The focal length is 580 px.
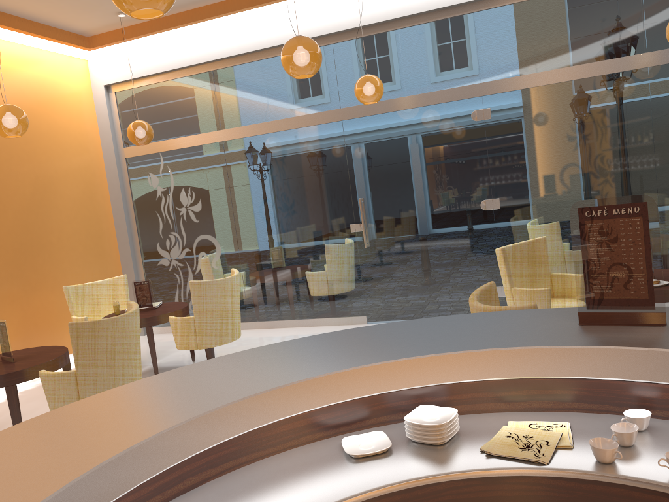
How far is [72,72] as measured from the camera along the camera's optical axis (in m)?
7.63

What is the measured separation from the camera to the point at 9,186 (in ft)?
21.5

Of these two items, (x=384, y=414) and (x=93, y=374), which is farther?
(x=93, y=374)

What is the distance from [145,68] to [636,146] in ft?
19.6

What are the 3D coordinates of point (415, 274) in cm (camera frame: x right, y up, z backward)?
(96, -28, -690)

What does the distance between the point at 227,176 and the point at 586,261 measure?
6.14 m

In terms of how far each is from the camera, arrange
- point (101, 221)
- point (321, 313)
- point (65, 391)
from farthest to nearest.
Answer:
point (101, 221), point (321, 313), point (65, 391)

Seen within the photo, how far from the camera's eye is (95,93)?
26.0 ft

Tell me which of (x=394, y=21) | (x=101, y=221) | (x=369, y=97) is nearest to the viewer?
(x=369, y=97)

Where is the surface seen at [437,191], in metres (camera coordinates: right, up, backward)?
(1.19, 0.68, -6.69)

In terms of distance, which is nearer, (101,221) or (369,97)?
(369,97)

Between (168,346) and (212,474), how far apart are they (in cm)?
590

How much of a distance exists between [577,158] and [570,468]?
522cm

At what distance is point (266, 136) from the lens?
7.29 metres

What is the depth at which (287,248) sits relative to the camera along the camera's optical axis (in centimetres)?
741

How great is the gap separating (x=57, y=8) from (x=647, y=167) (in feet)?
21.2

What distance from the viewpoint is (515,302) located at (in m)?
4.86

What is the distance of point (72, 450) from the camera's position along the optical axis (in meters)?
1.42

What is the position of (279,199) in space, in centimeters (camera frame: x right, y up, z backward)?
(-70, 65, -735)

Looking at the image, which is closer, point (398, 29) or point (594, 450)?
point (594, 450)

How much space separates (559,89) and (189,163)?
182 inches

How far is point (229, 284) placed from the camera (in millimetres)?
5561

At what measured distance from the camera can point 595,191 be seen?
20.2 ft
